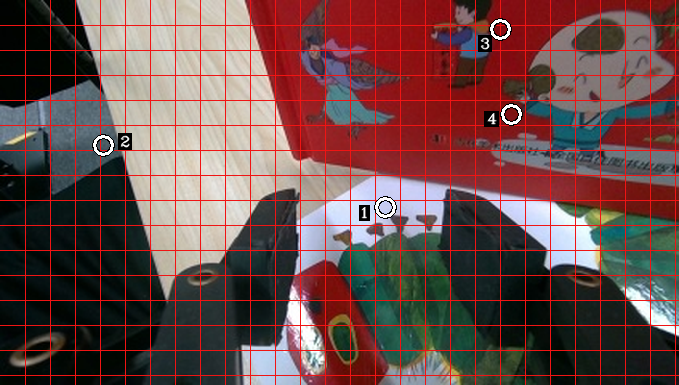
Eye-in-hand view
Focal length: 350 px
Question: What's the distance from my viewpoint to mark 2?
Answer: Approximately 1121 mm

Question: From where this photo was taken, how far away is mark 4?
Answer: Approximately 102 mm

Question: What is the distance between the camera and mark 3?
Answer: Approximately 87 mm

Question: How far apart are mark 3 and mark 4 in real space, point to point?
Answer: Approximately 26 mm

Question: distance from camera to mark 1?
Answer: Approximately 134 mm

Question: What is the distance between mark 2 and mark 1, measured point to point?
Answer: Approximately 1269 mm

